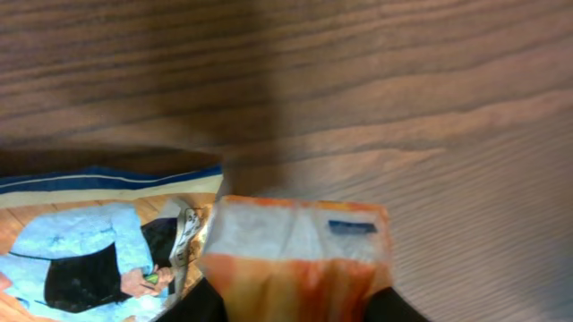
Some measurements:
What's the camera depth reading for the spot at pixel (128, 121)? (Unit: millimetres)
135mm

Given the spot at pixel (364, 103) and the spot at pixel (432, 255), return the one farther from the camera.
the spot at pixel (432, 255)

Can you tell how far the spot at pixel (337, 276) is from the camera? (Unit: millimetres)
65mm

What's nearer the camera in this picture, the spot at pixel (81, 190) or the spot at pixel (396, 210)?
the spot at pixel (81, 190)

